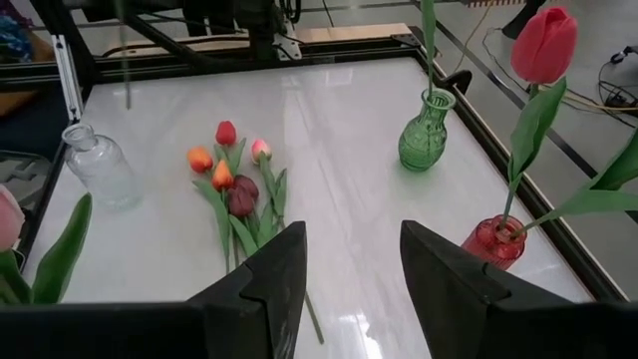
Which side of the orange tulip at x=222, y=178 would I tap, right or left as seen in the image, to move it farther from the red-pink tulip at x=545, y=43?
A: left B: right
B
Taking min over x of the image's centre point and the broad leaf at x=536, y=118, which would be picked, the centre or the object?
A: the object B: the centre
B
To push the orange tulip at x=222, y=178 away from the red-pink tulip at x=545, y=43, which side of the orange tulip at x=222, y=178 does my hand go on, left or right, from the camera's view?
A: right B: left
A
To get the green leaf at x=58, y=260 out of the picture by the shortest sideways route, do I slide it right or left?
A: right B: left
B
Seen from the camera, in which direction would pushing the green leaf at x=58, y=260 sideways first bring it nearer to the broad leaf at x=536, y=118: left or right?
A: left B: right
B
